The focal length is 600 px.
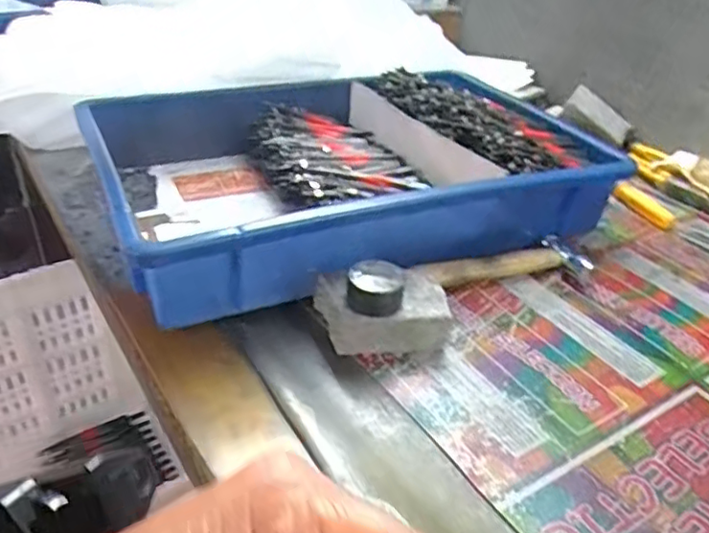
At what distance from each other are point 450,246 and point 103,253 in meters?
0.280

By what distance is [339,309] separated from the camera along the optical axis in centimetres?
39.3

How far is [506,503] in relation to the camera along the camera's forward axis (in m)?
0.313

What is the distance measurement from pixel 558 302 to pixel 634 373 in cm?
8.1

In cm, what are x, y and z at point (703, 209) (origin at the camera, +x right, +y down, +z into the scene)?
(35.0, -5.7, 60.2)

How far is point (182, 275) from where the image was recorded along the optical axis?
1.211ft

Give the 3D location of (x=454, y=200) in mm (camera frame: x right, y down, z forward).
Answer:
(74, -48, 444)

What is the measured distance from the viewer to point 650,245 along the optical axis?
547 mm

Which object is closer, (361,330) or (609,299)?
(361,330)

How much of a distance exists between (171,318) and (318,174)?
187mm

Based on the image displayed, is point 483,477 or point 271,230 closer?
point 483,477

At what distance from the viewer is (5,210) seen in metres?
1.186

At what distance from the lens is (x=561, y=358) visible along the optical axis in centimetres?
41.1

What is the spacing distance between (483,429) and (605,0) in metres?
0.572

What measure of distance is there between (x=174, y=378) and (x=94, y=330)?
0.376m

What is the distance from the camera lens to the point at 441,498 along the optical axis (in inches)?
12.34

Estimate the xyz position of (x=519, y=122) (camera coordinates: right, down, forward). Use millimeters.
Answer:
(151, -132, 549)

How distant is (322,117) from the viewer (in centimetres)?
63.0

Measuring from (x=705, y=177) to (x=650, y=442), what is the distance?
0.386 m

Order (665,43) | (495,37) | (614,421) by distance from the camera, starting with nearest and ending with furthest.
(614,421) → (665,43) → (495,37)

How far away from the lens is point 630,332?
0.441 metres

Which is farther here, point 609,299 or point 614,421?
point 609,299

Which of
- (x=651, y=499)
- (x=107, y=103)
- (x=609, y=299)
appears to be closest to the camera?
(x=651, y=499)
